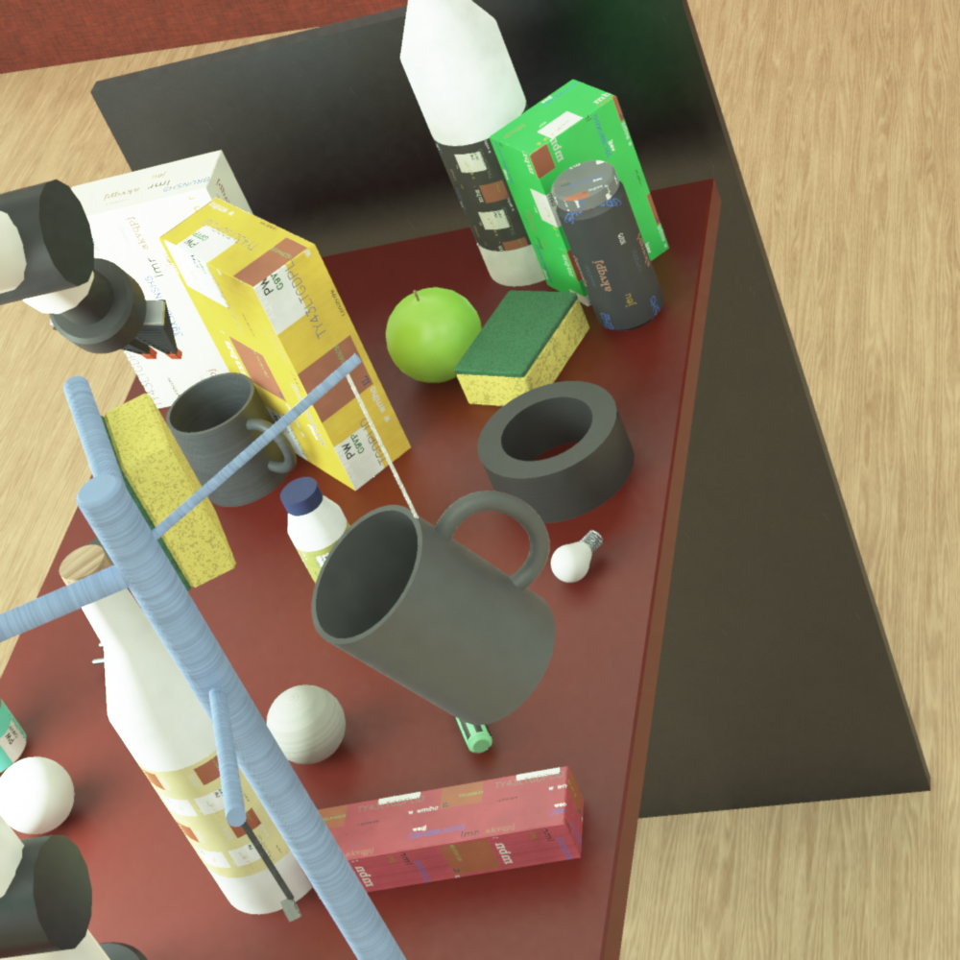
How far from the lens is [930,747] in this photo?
2558 mm

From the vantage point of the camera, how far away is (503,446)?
1.644m

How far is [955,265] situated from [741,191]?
138.7 cm

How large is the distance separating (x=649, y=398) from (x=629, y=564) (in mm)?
195

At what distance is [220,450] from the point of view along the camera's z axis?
1.742m

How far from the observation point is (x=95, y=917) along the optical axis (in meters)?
1.465

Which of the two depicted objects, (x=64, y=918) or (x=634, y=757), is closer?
(x=64, y=918)

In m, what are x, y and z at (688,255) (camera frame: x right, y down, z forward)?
(0.184, -0.198, 1.833)

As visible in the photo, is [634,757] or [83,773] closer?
[634,757]

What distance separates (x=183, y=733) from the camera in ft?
4.282

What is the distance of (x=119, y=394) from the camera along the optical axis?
3.841m

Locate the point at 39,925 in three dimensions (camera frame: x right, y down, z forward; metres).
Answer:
(-0.266, 0.270, 1.256)

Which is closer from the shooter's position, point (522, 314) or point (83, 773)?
point (83, 773)

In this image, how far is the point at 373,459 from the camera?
173.8 centimetres

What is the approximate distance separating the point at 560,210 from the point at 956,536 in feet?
4.194

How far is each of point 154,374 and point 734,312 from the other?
58.3 cm

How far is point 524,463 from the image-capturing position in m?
1.609
